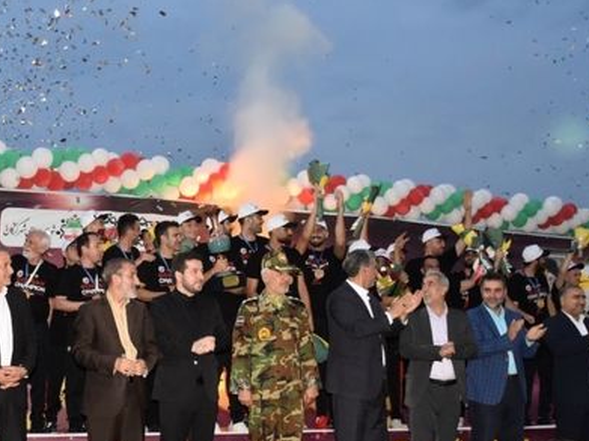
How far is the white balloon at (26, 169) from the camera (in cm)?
1035.2
